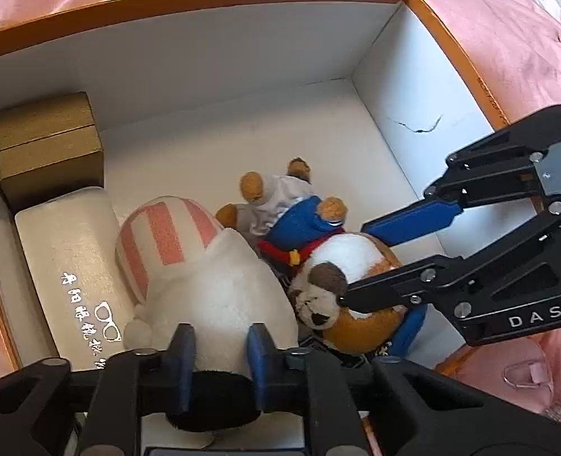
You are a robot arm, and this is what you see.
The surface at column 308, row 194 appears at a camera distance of 241 millimetres.
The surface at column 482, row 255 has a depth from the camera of 153 millimetres.
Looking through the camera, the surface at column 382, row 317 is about 206 millimetres away.
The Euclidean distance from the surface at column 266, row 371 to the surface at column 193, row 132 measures 216 millimetres.
